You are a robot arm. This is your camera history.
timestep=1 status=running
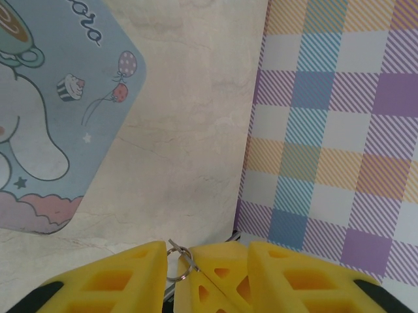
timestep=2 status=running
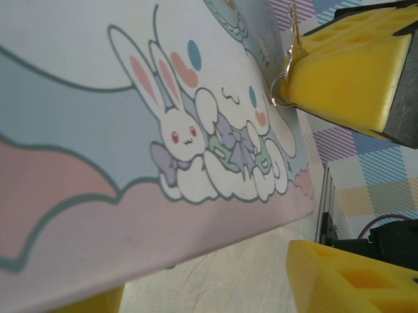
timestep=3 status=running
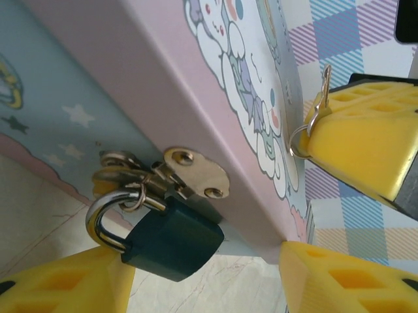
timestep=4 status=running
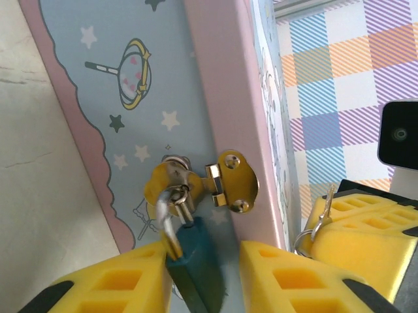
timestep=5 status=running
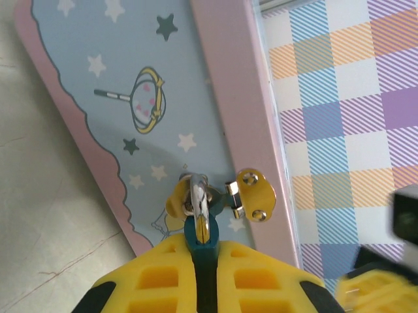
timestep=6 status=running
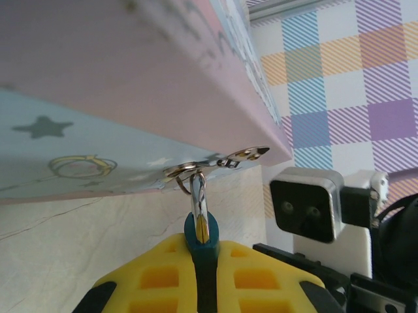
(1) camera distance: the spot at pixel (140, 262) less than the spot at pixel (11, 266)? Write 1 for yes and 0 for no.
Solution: 1
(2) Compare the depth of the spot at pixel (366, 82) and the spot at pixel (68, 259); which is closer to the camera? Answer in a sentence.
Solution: Of the spot at pixel (366, 82) and the spot at pixel (68, 259), the one in front from the camera's view is the spot at pixel (68, 259).
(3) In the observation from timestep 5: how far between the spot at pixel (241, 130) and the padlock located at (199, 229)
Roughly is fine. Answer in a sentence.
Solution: Between the spot at pixel (241, 130) and the padlock located at (199, 229), the distance is 3 centimetres.
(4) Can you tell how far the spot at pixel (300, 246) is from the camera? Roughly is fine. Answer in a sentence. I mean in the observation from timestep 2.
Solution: From where the picture was taken, the spot at pixel (300, 246) is about 8 centimetres away.
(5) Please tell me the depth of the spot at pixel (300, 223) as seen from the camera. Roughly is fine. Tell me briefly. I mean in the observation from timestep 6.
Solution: The depth of the spot at pixel (300, 223) is 17 centimetres.
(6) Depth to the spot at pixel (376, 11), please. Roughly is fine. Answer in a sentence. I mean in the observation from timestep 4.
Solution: The spot at pixel (376, 11) appears at a camera distance of 61 centimetres.
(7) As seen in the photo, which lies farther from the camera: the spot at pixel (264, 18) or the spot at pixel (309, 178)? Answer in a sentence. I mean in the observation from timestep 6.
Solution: Depth comparison of the spot at pixel (264, 18) and the spot at pixel (309, 178): the farther is the spot at pixel (264, 18).
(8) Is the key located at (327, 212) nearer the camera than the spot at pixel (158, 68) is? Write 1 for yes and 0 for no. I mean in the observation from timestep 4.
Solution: 0
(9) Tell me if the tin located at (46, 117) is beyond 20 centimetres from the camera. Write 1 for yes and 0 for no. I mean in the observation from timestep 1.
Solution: 0
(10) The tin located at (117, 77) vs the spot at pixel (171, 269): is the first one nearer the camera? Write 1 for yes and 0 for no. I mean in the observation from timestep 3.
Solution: 1
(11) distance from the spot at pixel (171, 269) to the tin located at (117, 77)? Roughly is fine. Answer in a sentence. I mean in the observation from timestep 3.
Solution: The spot at pixel (171, 269) and the tin located at (117, 77) are 6 centimetres apart.
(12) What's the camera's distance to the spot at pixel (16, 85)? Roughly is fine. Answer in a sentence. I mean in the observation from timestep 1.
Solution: From the lens, the spot at pixel (16, 85) is about 12 centimetres away.
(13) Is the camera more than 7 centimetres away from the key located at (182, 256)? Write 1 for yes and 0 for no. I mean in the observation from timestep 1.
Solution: 1
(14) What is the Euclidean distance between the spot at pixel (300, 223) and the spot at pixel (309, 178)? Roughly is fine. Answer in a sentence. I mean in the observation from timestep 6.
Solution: The direct distance between the spot at pixel (300, 223) and the spot at pixel (309, 178) works out to 3 centimetres.
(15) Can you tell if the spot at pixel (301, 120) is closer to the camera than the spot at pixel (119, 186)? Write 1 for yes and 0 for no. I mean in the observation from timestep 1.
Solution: 0
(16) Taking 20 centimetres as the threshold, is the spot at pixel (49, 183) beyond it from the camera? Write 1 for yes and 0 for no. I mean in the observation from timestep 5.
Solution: 0
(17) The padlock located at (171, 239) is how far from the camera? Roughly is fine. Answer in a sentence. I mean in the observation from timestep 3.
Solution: The image puts the padlock located at (171, 239) at a depth of 7 centimetres.
